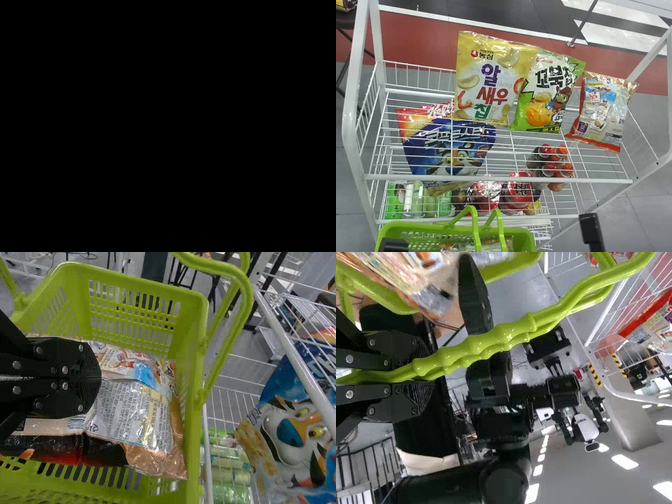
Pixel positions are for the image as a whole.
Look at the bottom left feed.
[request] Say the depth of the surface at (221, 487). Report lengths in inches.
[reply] Approximately 23.8 inches.
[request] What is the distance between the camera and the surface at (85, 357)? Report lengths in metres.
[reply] Approximately 0.152 metres.
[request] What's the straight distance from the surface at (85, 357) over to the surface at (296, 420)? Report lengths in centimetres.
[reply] Approximately 36.5 centimetres.
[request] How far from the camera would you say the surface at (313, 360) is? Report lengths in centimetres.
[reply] Approximately 36.2 centimetres.
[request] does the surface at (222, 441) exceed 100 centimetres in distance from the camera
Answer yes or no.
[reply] No.
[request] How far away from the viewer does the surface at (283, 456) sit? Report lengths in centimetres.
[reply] Approximately 36.1 centimetres.
